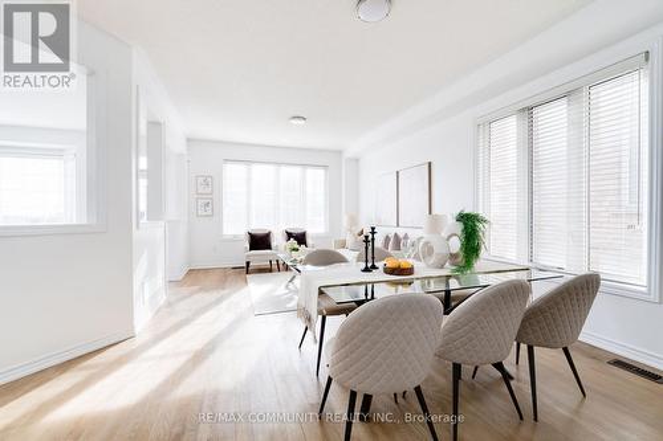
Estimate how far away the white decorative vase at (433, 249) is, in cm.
235.5
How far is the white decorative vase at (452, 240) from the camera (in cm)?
241.8
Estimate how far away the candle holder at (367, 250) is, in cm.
222.7
